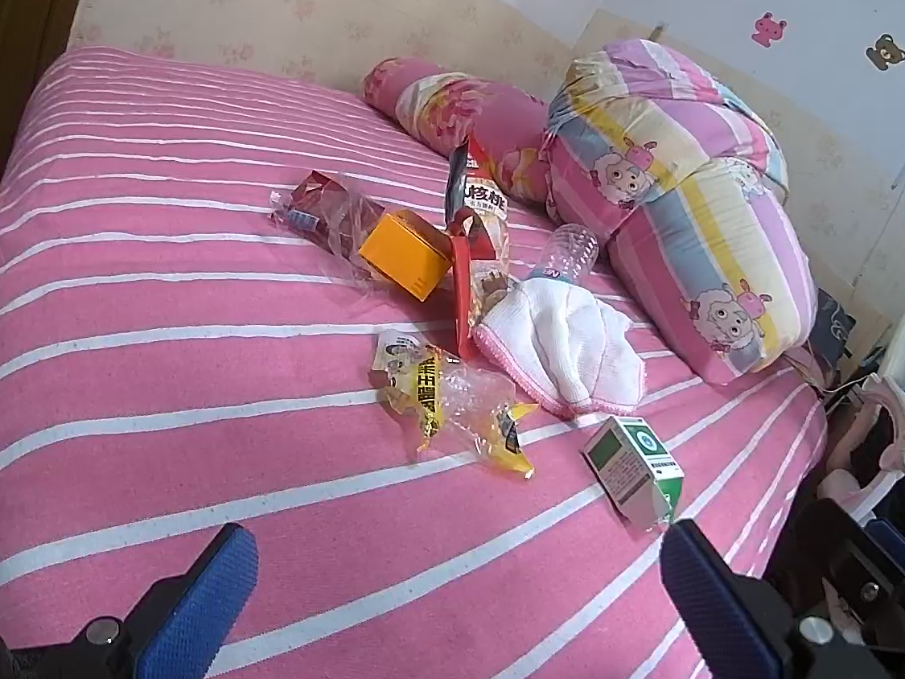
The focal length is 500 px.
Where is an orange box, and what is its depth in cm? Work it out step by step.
Location: (404, 256)
Opposite edges: (373, 228), (444, 277)
Size in pixels = √((444 - 373)² + (277 - 228)²) = 86 px
Physical size ≈ 7.3 cm
Distance from the camera = focal length · physical size / size in pixels = 500 · 7.3 / 86 = 42.4 cm
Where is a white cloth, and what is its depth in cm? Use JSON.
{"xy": [563, 343], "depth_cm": 42.2}
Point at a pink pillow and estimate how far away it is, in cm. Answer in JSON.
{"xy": [462, 113], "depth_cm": 94.4}
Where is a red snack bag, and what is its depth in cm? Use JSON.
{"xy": [475, 234], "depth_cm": 39.0}
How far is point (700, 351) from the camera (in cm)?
70.6
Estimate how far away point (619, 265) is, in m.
0.85
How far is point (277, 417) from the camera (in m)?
0.28
